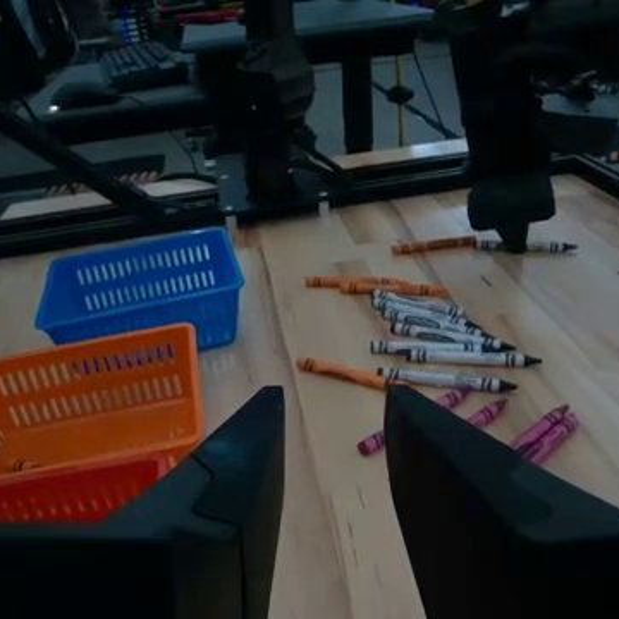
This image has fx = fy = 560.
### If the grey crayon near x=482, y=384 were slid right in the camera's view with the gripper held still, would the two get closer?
no

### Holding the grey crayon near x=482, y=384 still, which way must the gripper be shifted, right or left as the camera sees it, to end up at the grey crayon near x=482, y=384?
right

